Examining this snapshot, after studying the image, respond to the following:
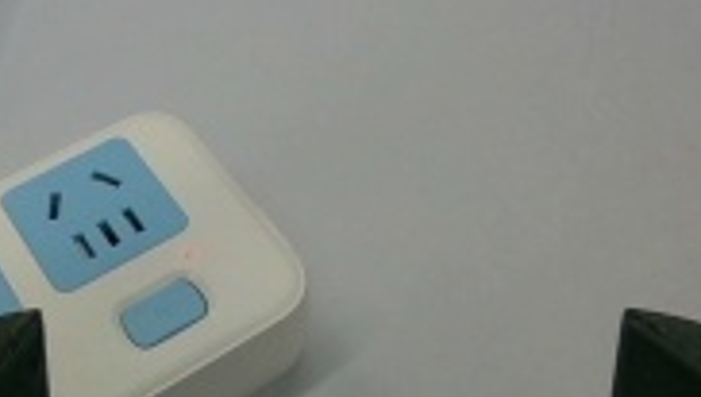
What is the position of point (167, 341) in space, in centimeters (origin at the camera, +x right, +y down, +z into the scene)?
(-3.9, 3.0, 17.3)

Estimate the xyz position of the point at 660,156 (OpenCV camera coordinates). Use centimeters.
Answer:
(8.8, -1.1, 25.4)

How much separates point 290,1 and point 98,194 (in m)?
0.119

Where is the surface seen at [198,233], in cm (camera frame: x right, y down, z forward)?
(-3.5, 0.8, 19.1)

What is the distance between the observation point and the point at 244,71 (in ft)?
0.875

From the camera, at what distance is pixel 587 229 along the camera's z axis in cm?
23.6

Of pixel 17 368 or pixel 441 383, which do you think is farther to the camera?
pixel 441 383

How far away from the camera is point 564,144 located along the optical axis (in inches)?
10.02

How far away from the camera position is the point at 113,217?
0.628ft

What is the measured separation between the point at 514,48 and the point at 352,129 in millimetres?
62

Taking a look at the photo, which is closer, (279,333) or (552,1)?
(279,333)

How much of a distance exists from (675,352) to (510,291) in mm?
133

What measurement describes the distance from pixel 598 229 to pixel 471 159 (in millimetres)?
40

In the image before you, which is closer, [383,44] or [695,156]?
[695,156]

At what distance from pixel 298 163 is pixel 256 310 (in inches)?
2.90

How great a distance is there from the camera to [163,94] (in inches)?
10.20

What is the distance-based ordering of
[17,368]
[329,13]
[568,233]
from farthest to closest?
1. [329,13]
2. [568,233]
3. [17,368]

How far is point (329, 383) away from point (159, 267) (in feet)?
0.168

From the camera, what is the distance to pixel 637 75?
27.3 centimetres

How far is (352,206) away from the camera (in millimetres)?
236

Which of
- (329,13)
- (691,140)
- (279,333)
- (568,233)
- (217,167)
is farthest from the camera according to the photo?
(329,13)

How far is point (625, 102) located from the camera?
0.873ft

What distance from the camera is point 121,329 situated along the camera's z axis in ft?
0.572
